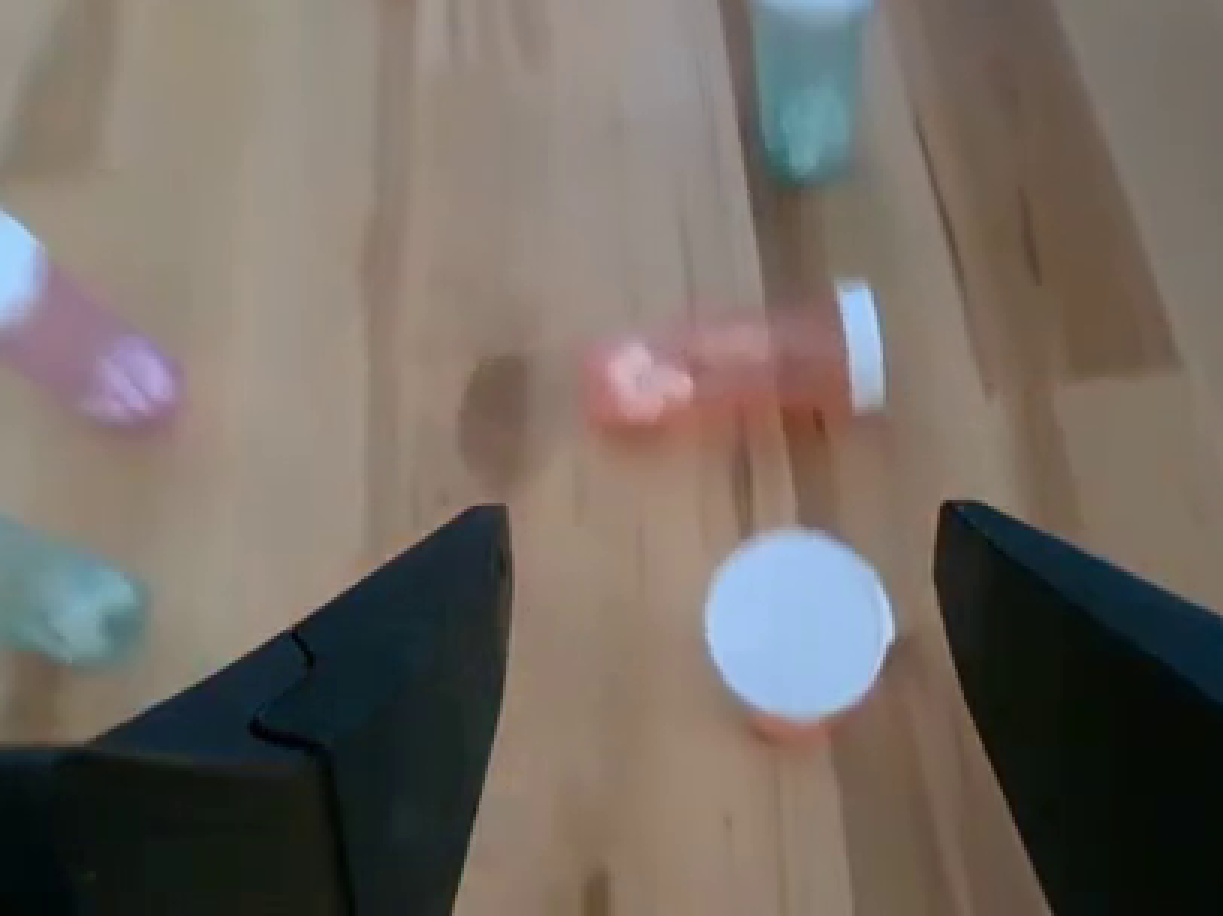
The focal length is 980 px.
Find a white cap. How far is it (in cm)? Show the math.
Position in the image: (799, 631)
Opposite edges: (727, 558), (865, 697)
Size in pixels = sqrt((865 - 727)**2 + (697 - 558)**2) = 196 px
Actual size ~ 2.7 cm
Depth = focal length * actual size / size in pixels = 980 * 2.7 / 196 = 13.5 cm
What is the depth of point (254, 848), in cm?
5.0
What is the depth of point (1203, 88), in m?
0.243
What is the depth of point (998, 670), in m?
0.091
